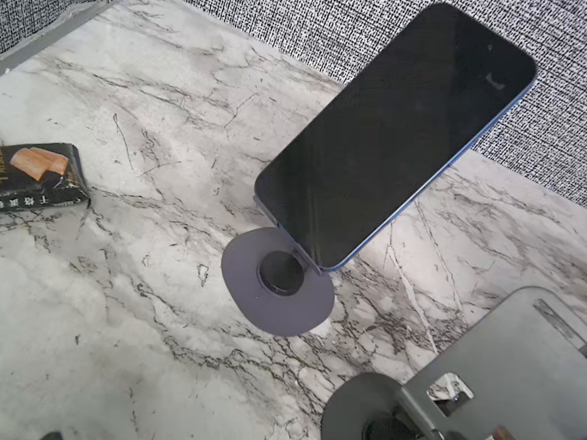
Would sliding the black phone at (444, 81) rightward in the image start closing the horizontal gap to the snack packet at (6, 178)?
no
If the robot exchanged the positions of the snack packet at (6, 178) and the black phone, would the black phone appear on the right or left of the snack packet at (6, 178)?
left
